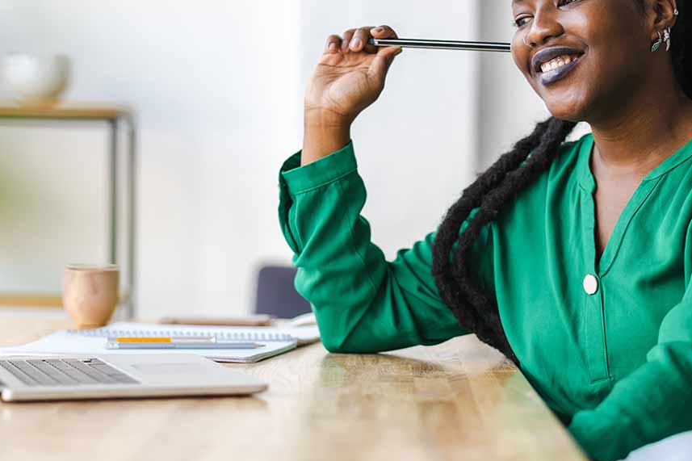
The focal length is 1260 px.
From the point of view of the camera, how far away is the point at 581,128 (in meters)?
2.84

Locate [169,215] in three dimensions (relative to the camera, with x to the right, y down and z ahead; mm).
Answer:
(-431, -36, 3101)

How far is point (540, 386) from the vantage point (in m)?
1.30

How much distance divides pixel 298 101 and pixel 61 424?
2215 mm

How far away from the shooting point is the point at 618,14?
132 cm

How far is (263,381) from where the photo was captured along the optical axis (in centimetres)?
101

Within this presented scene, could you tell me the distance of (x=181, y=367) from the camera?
42.0 inches

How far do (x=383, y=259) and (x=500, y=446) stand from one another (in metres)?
0.66

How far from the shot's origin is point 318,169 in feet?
4.33

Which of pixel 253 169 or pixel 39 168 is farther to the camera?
pixel 253 169

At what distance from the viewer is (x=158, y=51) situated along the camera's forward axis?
10.1 ft

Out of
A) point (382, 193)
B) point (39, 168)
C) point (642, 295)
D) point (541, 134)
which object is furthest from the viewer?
point (382, 193)

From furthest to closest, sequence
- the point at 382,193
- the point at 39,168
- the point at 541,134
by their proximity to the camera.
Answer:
the point at 382,193, the point at 541,134, the point at 39,168

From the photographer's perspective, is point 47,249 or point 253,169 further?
point 253,169

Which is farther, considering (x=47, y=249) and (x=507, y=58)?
(x=507, y=58)

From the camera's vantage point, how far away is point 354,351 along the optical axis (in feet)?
4.36

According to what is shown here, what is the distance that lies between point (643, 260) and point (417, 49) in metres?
1.75

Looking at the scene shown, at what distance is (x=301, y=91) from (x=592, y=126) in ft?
5.52

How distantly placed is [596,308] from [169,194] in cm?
197

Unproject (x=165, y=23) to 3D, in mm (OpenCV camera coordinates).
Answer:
(-432, -499, 3037)

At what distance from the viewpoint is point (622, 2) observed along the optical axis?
1.32 meters

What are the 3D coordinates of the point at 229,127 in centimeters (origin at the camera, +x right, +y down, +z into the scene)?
(-28, -25, 308)

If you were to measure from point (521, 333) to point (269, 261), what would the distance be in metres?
1.59
